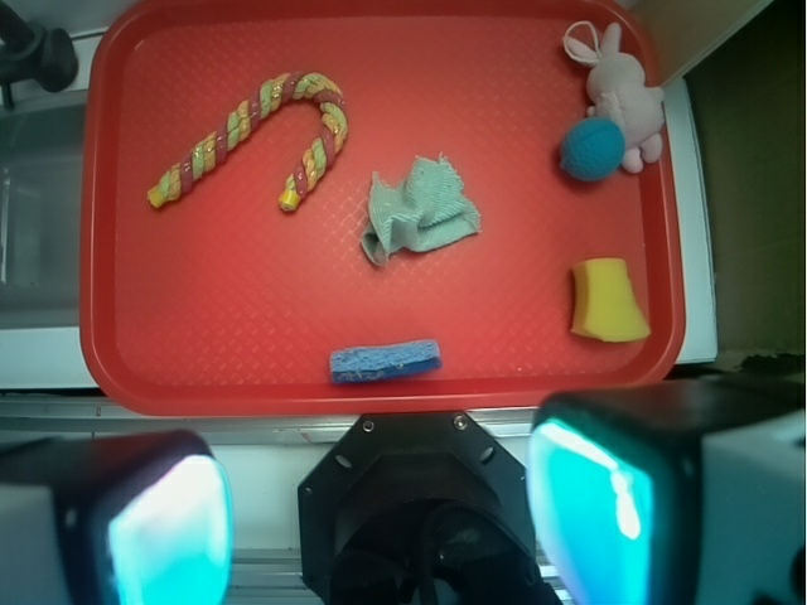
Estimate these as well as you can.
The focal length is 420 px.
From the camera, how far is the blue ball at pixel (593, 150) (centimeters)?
26.0 centimeters
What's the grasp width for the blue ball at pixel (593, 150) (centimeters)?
4.0 centimeters
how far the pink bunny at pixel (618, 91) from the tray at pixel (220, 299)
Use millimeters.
306 millimeters
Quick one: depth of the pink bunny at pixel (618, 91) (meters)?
0.267 meters
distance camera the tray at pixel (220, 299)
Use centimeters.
28.7 centimeters
